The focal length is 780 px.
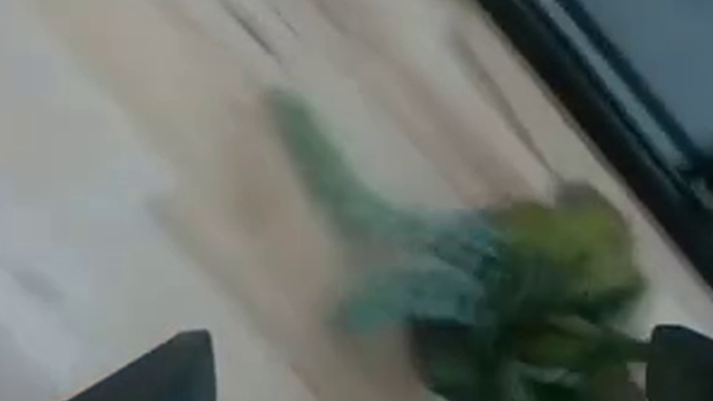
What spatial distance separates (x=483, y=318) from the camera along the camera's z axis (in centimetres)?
28.3

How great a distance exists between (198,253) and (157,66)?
0.085 metres

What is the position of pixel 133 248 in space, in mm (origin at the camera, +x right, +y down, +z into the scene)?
(-86, 19, 301)

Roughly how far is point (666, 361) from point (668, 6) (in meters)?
2.474

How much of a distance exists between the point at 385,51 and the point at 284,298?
0.499 ft

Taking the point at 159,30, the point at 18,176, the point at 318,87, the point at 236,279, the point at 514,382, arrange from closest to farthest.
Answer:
the point at 514,382 → the point at 18,176 → the point at 236,279 → the point at 159,30 → the point at 318,87

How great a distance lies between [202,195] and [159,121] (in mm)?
36

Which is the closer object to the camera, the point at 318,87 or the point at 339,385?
the point at 339,385

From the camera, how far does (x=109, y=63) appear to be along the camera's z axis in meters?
0.327

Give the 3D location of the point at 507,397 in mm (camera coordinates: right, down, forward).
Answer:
(53, 69, 271)

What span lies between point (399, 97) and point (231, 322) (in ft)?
0.508

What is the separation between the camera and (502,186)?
41.6 cm

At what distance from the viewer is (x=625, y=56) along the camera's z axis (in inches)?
83.80

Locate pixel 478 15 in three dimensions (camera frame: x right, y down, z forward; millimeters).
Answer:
(72, -108, 459)

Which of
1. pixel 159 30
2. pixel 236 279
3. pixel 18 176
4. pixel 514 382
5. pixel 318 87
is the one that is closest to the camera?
pixel 514 382

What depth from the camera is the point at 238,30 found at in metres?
0.367

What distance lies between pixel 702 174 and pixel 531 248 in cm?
23.9

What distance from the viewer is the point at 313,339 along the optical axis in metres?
0.326

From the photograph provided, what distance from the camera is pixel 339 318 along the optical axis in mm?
336

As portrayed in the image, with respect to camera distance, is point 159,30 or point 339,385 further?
point 159,30

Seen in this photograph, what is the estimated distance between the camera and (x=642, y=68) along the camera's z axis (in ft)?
7.046

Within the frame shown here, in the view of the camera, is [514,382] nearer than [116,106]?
Yes

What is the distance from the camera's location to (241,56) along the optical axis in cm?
36.2
